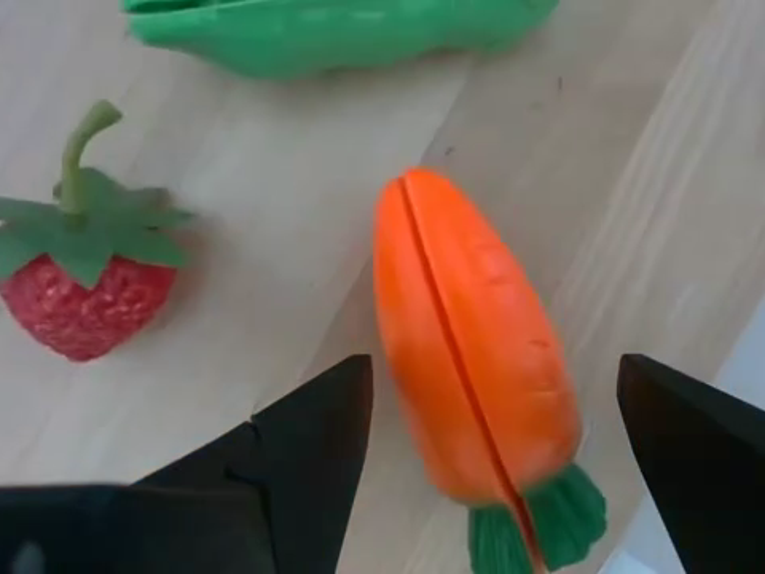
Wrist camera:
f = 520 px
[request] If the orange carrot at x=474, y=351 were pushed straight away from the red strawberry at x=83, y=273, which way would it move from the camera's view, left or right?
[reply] right
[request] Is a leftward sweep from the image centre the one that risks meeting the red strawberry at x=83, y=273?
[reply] yes
